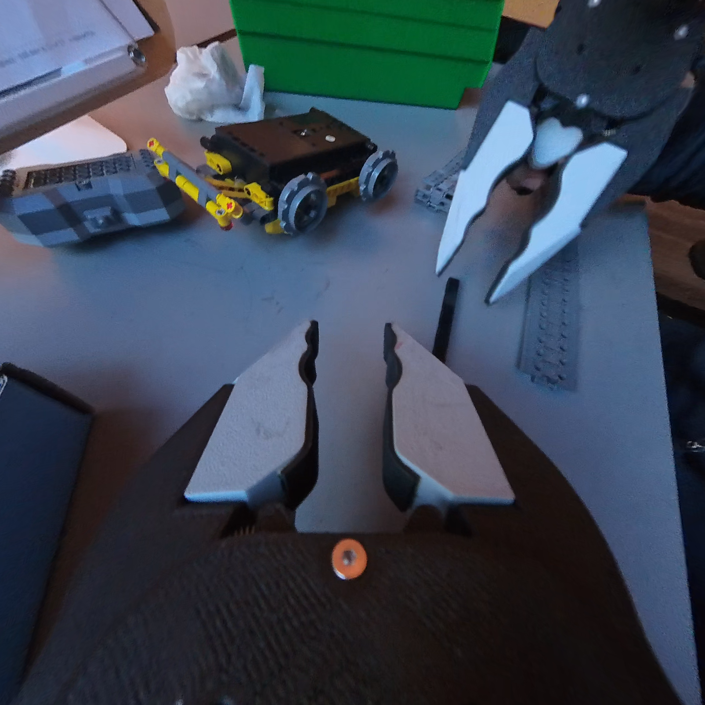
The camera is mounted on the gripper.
i need the depth for point (216, 270)
(A) 220mm (B) 102mm (C) 473mm
Answer: (A)
Tell me the distance from the viewpoint to point (84, 413).
(A) 154mm (B) 235mm
Answer: (A)
In this picture, how far from the camera is point (88, 666)?
(A) 10mm (B) 39mm (C) 20mm (D) 79mm
Answer: (B)
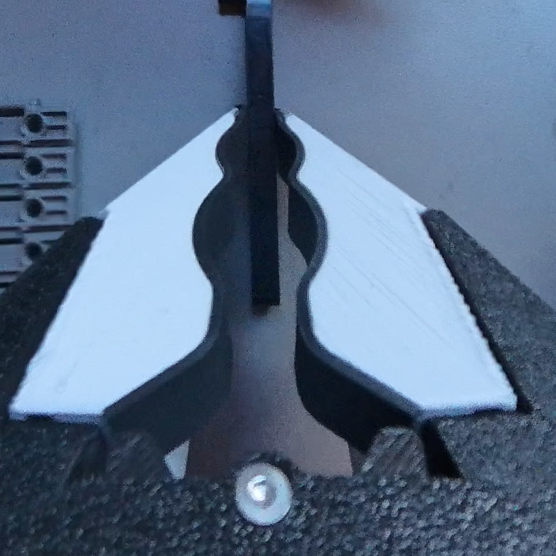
i need the depth for point (455, 162)
(A) 223mm (B) 73mm (C) 106mm (D) 153mm
Answer: (D)
Tell me the distance from the viewpoint to point (466, 473).
(A) 64mm (B) 105mm
Answer: (A)
In this picture, how far from the camera is point (332, 404)?
(A) 78mm (B) 165mm
Answer: (A)
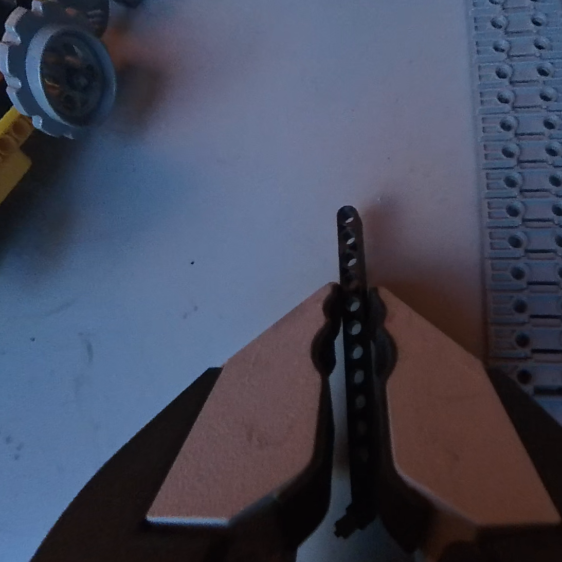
i need the depth for point (390, 318)
(A) 108mm (B) 60mm (C) 195mm (D) 351mm
Answer: (A)
Tell me the distance from the viewpoint to point (524, 537).
(A) 13mm (B) 6mm (C) 26mm (D) 52mm
Answer: (D)
In this picture, how far from the camera is point (436, 23)?
(A) 327mm (B) 106mm (C) 186mm (D) 60mm
Answer: (C)
